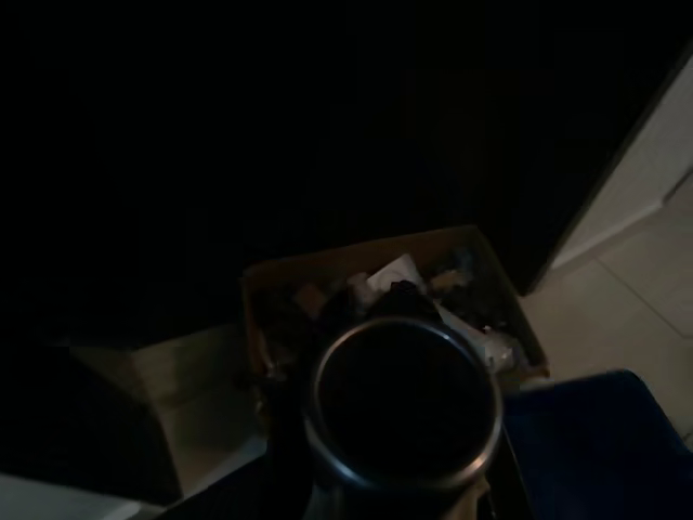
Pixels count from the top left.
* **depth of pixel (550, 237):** 71.3 centimetres
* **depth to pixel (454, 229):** 74.4 centimetres
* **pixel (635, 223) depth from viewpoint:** 90.8 centimetres
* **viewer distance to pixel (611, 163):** 57.8 centimetres
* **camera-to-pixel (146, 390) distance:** 74.2 centimetres
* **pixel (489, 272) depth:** 71.7 centimetres
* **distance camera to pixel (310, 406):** 7.0 centimetres
